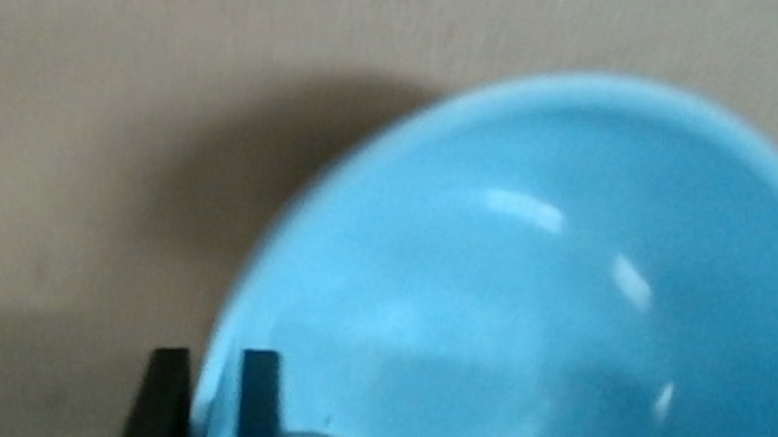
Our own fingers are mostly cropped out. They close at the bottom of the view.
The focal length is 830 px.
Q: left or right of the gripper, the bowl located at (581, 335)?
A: Right.
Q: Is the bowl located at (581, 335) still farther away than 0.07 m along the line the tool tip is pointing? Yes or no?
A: No.
